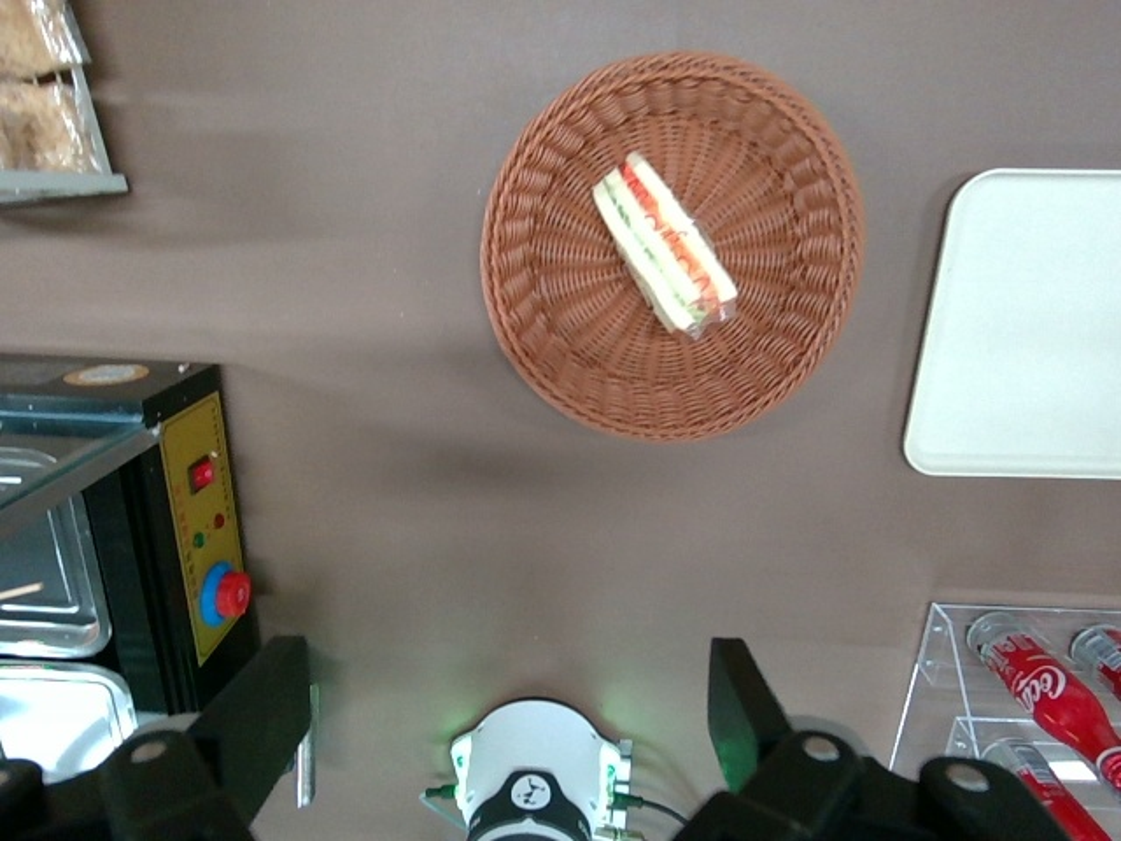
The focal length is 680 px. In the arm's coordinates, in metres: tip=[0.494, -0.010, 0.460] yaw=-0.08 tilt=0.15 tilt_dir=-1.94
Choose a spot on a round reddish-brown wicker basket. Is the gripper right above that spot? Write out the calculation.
Round reddish-brown wicker basket: pixel (545, 335)
Going straight down, the gripper lands at: (569, 330)
Error right in the image ~ -0.020 m
Error up in the image ~ -0.002 m
Image right, in the arm's axes = (cos(yaw), sin(yaw)) = (cos(-0.08), sin(-0.08)) = (0.997, -0.080)
Image up, in the arm's axes = (-sin(yaw), cos(yaw)) = (0.080, 0.997)
Move = error right * image right + error up * image up = -0.020 * (0.997, -0.080) + (-0.002) * (0.080, 0.997) = (-0.020, 0.000) m
New position = tip + move = (0.494, -0.010) + (-0.020, 0.000) = (0.474, -0.010) m
Length of the move = sqrt((-0.020)**2 + 0.000**2) = 0.02000 m
Lined up (within 0.02 m)? 0.02000 >= 0.02, so no
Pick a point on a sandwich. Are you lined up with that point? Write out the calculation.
Sandwich: pixel (664, 246)
Going straight down, the gripper lands at: (569, 330)
Error right in the image ~ 0.071 m
Error up in the image ~ 0.075 m
Image right, in the arm's axes = (cos(yaw), sin(yaw)) = (cos(-0.08), sin(-0.08)) = (0.997, -0.080)
Image up, in the arm's axes = (-sin(yaw), cos(yaw)) = (0.080, 0.997)
Move = error right * image right + error up * image up = 0.071 * (0.997, -0.080) + 0.075 * (0.080, 0.997) = (0.077, 0.069) m
New position = tip + move = (0.494, -0.010) + (0.077, 0.069) = (0.571, 0.059) m
Length of the move = sqrt(0.077**2 + 0.069**2) = 0.103 m
Lined up (within 0.02 m)? 0.103 >= 0.02, so no
